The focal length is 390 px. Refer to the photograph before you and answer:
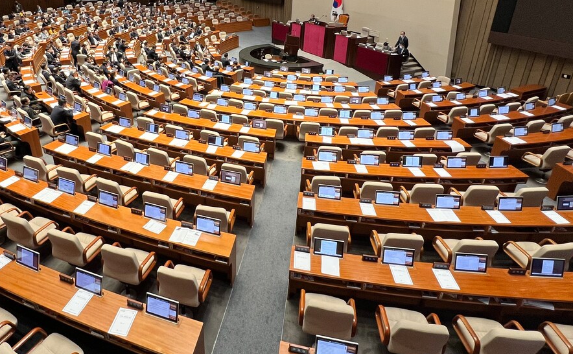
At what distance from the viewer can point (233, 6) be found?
32.2 meters

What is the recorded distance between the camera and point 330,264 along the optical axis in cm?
511

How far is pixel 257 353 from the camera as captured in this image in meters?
4.68

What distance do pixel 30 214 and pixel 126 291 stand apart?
7.12 ft

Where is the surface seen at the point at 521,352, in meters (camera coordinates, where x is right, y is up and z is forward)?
(2.23, -1.70, 4.30)

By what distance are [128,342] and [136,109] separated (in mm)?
9122

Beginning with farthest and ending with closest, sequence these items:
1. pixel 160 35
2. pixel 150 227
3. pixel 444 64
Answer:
pixel 160 35 > pixel 444 64 > pixel 150 227

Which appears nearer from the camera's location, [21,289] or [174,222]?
[21,289]

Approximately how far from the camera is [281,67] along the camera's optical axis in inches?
787

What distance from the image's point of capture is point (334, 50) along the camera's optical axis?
19.6 meters

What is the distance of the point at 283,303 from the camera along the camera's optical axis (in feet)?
17.8

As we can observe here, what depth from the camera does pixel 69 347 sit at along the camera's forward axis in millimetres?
3819

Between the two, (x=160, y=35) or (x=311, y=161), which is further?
(x=160, y=35)

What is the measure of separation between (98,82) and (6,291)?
30.5 feet

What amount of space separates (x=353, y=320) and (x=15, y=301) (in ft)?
12.9

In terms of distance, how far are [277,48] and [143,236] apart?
19.9 m

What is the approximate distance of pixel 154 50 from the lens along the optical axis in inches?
699

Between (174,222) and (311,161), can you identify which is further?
(311,161)

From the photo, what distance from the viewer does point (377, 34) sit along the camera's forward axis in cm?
2001

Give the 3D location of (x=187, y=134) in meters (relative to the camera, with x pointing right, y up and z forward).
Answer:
(-2.25, 0.95, 8.46)

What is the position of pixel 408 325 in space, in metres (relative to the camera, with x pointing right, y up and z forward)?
(1.16, -1.46, 4.17)

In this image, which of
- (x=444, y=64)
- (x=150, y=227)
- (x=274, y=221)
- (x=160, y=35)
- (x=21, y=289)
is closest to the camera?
(x=21, y=289)

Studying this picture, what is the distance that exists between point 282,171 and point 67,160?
4731 mm
